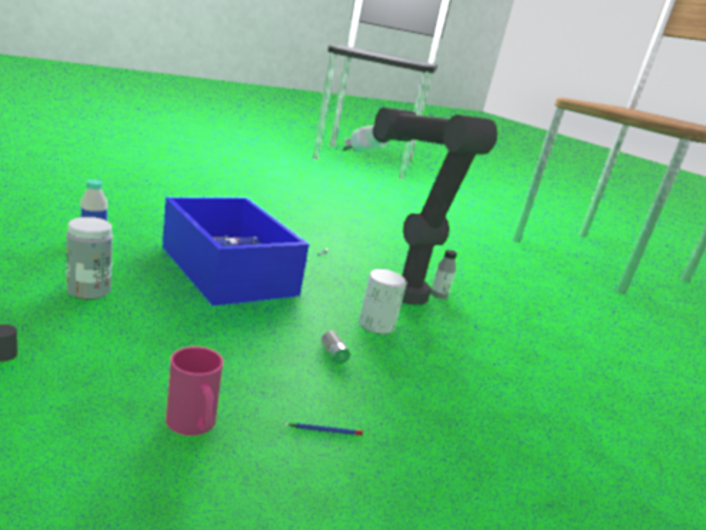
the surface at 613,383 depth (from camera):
1.146m
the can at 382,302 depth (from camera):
1.110m
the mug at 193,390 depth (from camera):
0.737m
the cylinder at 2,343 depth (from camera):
0.815m
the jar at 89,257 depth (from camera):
1.003m
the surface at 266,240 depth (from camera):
1.312m
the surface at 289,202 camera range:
1.850m
